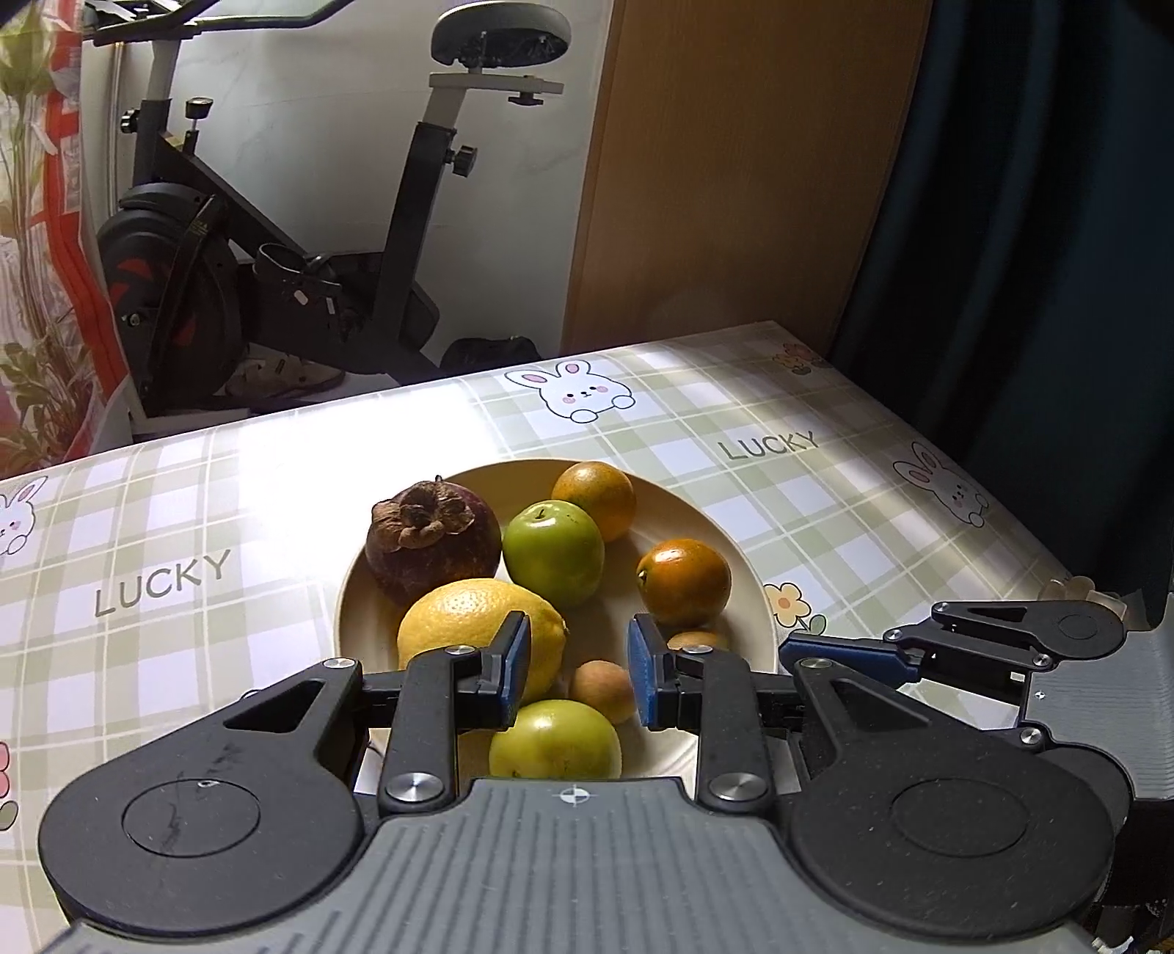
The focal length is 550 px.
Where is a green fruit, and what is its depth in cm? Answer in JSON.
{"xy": [552, 548], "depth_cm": 22.4}
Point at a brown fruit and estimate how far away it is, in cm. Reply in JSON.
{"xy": [682, 577], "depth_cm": 22.6}
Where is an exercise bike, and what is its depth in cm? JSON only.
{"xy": [189, 306], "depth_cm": 80.4}
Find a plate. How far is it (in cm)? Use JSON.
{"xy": [511, 485], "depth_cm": 28.4}
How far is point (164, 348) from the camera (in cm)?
84.2
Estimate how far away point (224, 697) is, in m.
0.192
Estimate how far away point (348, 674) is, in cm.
8.9
